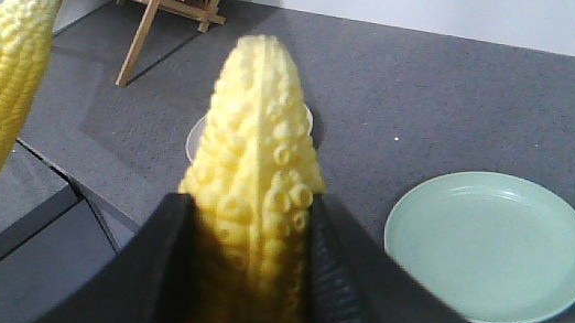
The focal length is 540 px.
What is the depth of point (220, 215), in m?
0.108
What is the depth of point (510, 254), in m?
0.573
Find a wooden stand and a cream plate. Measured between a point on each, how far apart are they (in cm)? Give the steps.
Wooden stand: at (201, 7), depth ≈ 124.9 cm
Cream plate: at (489, 240), depth ≈ 59.3 cm
Difference across the image ≈ 52.2 cm
Depth difference = 124.9 - 59.3 = 65.6 cm
Distance = √(difference across the image² + depth difference²) = √(52.2² + 65.6²) = 83.8 cm
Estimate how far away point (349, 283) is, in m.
0.083
